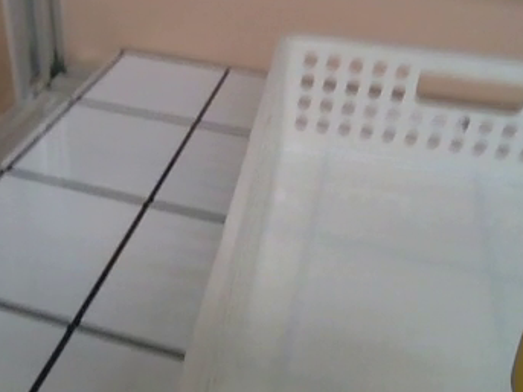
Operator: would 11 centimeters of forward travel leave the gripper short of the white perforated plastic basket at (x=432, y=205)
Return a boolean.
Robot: true
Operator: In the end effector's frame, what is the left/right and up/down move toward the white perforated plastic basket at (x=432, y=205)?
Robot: It's 13.8 centimeters right and 13.5 centimeters down in the gripper's frame.
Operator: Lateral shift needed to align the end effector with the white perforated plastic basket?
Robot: About 13.8 centimeters right.
